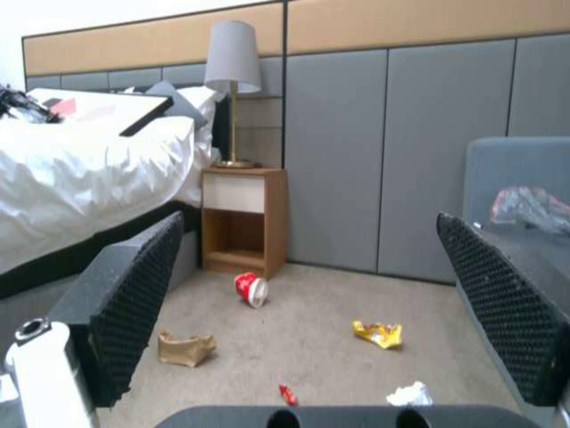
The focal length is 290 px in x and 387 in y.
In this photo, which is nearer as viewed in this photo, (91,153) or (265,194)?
(91,153)

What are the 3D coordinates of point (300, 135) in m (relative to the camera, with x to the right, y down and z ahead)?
(0.078, -0.326, 1.594)

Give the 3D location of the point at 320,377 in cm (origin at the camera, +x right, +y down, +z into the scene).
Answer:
(10.0, 35.7, 84.0)

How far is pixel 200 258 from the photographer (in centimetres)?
156.5

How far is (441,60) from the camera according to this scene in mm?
1343

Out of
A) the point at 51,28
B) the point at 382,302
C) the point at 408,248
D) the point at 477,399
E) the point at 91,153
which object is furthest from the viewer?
the point at 51,28

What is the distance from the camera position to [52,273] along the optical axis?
0.856 meters

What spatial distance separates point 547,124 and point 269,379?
4.664ft

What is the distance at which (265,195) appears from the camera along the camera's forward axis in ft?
4.590

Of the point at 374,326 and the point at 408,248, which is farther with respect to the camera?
the point at 408,248

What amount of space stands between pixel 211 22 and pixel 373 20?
2.920 ft

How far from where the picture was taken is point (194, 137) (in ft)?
4.540

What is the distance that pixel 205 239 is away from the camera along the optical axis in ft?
5.014

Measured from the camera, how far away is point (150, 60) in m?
1.786

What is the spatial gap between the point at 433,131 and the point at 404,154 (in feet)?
0.504

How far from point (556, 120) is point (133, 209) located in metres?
1.771

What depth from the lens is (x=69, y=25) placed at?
200.7cm

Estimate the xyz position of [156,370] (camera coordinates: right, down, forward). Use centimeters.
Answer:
(-38.4, 34.7, 85.0)

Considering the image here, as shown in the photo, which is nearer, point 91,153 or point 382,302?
point 91,153

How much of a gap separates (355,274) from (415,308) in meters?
0.386

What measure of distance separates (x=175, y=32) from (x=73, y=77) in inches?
34.36

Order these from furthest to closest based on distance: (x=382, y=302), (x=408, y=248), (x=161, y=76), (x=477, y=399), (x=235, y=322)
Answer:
(x=161, y=76) → (x=408, y=248) → (x=382, y=302) → (x=235, y=322) → (x=477, y=399)

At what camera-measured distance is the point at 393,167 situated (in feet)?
4.814
